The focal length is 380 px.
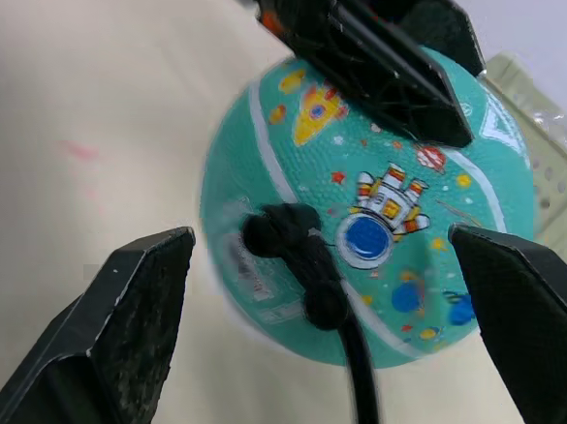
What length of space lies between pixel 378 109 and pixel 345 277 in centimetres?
5.7

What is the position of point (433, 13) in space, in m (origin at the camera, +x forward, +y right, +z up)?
(0.171, 0.069, 0.092)

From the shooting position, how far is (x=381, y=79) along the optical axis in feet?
0.393

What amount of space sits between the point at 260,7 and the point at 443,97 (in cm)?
8.1

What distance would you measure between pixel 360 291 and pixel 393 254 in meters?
0.017

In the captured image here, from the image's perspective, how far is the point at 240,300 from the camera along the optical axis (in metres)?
0.154

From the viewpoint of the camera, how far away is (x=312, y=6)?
4.71 inches

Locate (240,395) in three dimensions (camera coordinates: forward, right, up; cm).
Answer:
(20.1, -2.3, -10.0)

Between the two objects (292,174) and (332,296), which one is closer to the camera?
(332,296)

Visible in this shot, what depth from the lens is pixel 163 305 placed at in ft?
0.258

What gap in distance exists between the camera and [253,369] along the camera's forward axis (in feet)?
0.697

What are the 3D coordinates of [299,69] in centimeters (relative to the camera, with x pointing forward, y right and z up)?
(14.2, 0.6, 5.4)

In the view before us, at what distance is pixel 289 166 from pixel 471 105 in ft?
0.243

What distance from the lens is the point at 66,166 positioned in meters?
0.231

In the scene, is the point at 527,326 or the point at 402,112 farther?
the point at 402,112

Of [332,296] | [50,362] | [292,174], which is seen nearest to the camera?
[50,362]

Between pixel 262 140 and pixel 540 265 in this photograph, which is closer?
pixel 540 265

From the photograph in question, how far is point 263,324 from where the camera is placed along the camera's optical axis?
0.508 feet

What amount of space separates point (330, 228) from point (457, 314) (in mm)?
52

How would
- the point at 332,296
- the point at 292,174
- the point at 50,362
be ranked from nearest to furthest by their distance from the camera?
1. the point at 50,362
2. the point at 332,296
3. the point at 292,174

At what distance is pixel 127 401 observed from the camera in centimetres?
6.3

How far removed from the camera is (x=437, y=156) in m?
0.127

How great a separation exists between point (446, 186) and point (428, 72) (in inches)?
1.47
